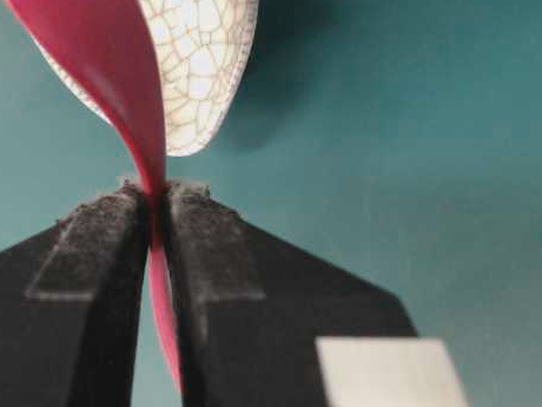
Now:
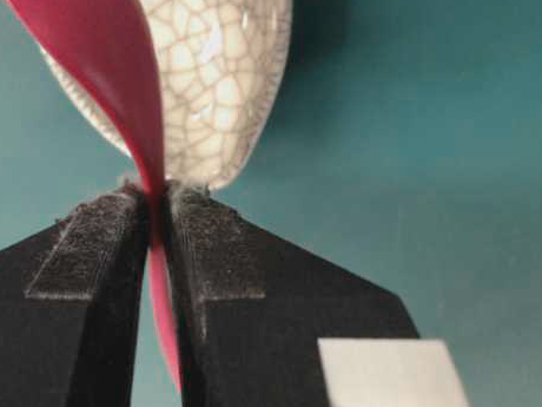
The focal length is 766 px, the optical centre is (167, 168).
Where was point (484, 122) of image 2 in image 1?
[445, 89]
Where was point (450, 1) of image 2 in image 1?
out of view
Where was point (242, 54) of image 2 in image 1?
[214, 27]
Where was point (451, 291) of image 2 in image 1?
[417, 252]
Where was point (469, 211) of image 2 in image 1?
[432, 175]
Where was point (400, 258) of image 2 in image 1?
[368, 221]
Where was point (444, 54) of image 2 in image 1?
[406, 26]
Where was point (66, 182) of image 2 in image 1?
[52, 153]
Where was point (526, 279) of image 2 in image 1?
[487, 238]
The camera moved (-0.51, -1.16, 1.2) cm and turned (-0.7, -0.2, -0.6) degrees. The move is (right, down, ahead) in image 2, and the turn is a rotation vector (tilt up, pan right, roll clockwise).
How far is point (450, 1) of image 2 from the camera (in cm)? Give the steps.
In image 1: out of view, so can't triangulate
Depth by eye ≈ 20.2 cm
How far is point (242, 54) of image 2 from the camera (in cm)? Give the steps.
In image 1: (214, 27)
Lens distortion: small
Without the rotation = (214, 27) rotated by (0.7, 0.2, 0.6) degrees = (218, 18)
Shift in y = 18 − 54 = -36 px
Pixels from centre = 18 − 168 = -150 px
Depth = (focal length × move down − pixels from centre × move ahead) ÷ shift = (766 × (-1.16) − (-150) × 1.2) ÷ (-36) = (-888.56 − (-180)) ÷ (-36) = -708.56 ÷ (-36) = 19.7 cm
